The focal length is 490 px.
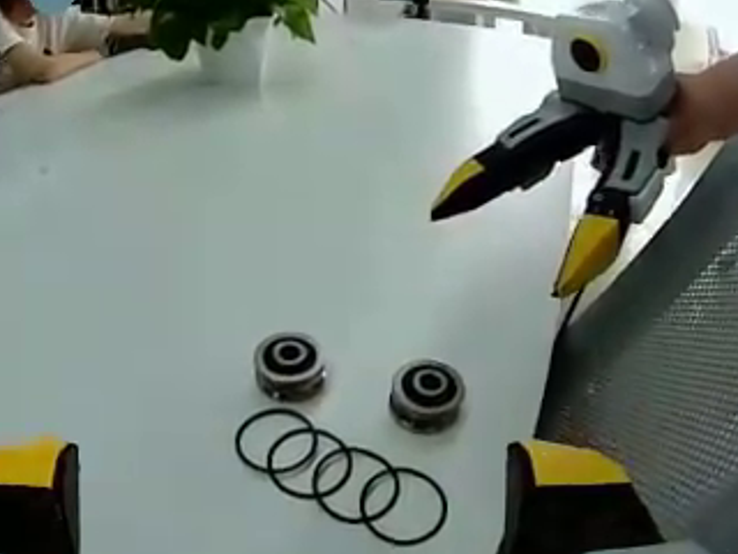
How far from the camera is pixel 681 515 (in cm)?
16.9

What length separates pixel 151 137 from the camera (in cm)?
60.4

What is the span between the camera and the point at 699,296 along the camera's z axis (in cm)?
23.0

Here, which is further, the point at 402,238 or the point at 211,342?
the point at 402,238

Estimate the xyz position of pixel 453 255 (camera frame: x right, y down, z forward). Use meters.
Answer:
(0.071, -0.018, 0.409)

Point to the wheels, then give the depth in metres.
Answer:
(291, 361), 0.278 metres

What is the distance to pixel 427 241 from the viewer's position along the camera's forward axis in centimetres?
42.4

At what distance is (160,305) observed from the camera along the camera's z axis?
334 mm

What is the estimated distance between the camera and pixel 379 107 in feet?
2.387

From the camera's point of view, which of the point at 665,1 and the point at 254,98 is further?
the point at 254,98

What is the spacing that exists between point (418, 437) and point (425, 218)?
24.2cm

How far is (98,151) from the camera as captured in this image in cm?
56.4

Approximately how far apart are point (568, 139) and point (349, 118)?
0.437 meters

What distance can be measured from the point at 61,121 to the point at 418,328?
0.707m

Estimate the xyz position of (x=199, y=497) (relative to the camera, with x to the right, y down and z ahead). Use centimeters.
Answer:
(-8.3, 11.5, 22.1)

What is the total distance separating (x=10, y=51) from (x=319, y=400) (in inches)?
43.54

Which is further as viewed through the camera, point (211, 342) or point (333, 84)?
point (333, 84)

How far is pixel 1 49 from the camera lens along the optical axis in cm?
77.6
